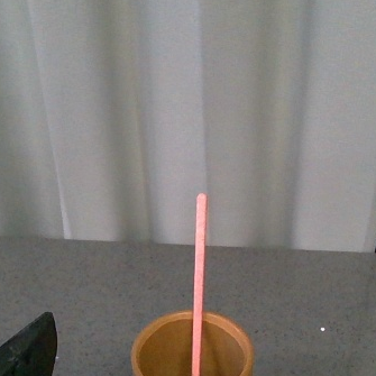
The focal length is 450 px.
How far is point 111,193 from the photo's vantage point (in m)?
0.64

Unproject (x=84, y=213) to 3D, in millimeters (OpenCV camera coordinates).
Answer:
(-151, 38, 654)

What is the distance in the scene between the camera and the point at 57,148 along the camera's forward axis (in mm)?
604

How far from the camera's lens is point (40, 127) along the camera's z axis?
0.62 meters

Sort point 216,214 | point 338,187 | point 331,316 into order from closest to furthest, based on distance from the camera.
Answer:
point 331,316 → point 338,187 → point 216,214

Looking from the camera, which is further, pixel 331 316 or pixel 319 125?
pixel 319 125

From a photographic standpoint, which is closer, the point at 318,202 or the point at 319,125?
the point at 319,125

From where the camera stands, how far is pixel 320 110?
55.2cm

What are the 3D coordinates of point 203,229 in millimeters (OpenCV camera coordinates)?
(11, 31, 324)

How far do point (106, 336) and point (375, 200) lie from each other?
38.7 cm

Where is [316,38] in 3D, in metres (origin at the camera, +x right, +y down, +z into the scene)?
(0.147, -0.169, 0.519)

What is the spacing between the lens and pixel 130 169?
0.64 m

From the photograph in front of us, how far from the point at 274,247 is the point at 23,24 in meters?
0.45

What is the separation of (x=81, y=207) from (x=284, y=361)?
360mm

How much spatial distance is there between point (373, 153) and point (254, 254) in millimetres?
206

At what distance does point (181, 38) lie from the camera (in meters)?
0.53

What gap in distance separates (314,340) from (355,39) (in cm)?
33.7

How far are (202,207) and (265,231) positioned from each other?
0.35m

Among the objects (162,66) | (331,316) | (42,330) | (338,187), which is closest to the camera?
(42,330)

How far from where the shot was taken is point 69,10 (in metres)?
0.52

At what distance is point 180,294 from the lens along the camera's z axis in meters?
0.55

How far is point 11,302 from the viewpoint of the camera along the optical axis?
545 mm

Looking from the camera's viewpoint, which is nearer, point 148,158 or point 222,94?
point 222,94
